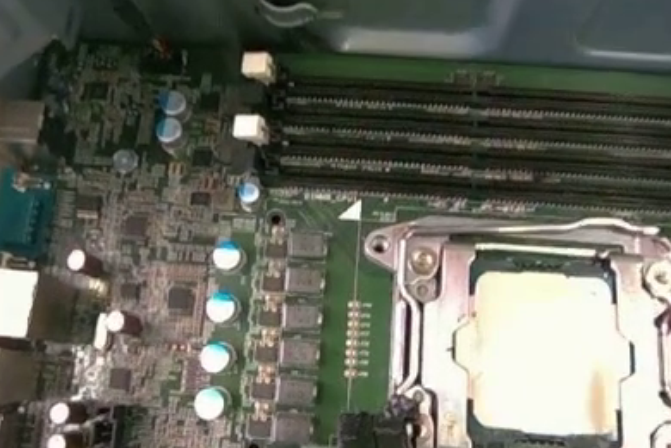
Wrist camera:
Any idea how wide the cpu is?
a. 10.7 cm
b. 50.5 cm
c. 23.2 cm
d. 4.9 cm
d. 4.9 cm

